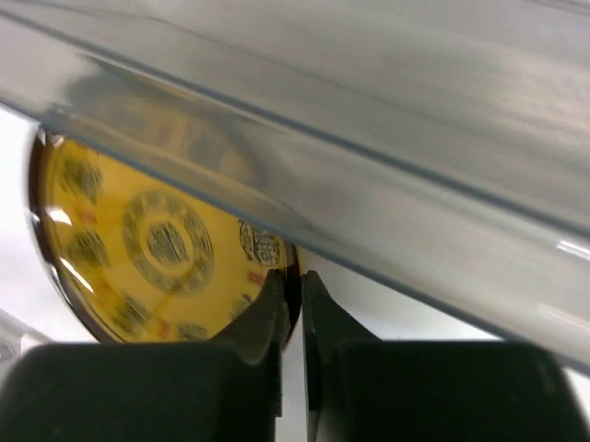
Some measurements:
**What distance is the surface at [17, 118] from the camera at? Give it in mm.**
192

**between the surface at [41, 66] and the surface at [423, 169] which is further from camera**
surface at [41, 66]

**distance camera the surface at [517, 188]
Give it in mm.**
120

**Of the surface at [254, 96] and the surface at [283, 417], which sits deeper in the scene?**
surface at [283, 417]

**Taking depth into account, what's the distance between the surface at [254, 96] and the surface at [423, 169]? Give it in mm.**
70

